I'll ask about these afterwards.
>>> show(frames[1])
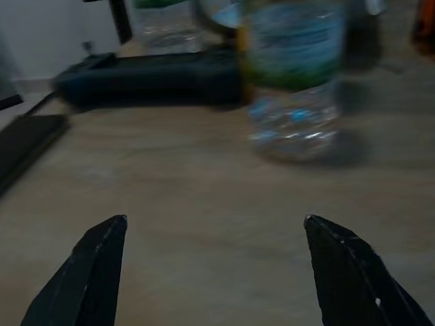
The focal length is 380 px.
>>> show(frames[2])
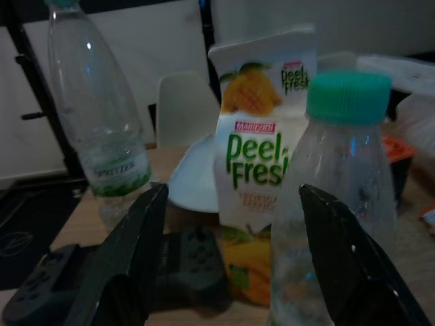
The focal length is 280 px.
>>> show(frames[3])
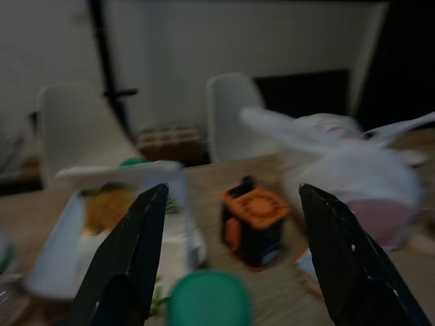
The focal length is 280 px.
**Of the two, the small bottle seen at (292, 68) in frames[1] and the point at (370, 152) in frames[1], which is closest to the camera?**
small bottle seen at (292, 68) in frames[1]

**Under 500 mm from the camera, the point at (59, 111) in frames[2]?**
Yep

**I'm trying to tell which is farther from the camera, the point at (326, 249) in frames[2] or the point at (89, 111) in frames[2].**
point at (89, 111) in frames[2]

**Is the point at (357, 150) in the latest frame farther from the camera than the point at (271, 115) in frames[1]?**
Yep

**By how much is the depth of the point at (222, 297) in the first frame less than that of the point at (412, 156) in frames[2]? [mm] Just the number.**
115

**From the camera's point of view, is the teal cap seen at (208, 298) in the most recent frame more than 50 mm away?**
Yep

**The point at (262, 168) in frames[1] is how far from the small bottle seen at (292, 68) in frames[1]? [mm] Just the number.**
75

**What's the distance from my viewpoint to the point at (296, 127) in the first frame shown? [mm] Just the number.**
266

